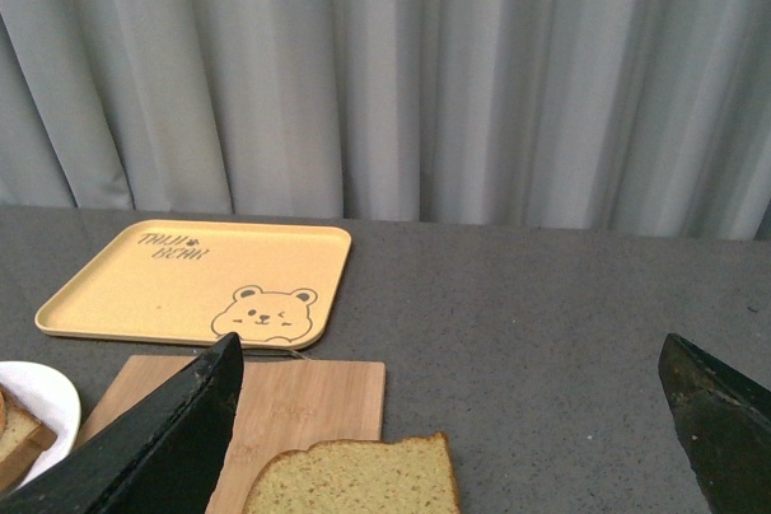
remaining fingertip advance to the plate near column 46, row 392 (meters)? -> 0.217 meters
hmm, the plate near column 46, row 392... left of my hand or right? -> Left
